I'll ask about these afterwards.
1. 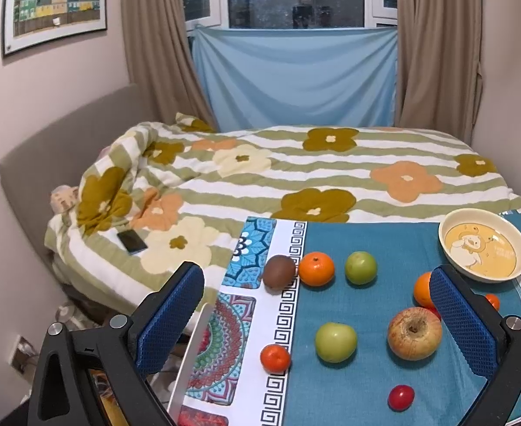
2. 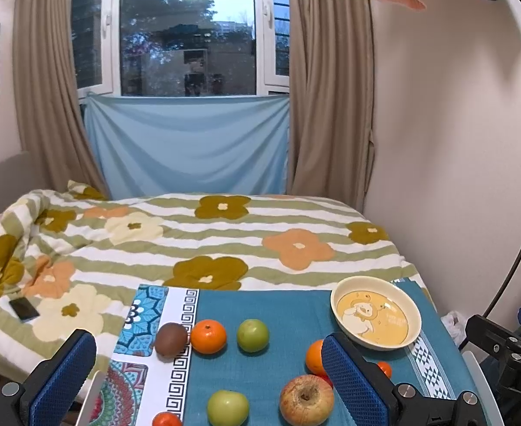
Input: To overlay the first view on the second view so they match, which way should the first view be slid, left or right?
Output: left
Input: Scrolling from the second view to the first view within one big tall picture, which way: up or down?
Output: down
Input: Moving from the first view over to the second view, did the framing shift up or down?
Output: up
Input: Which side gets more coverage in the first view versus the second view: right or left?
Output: left
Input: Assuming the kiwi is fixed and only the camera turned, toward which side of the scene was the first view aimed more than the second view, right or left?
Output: left
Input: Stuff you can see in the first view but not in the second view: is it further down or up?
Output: down
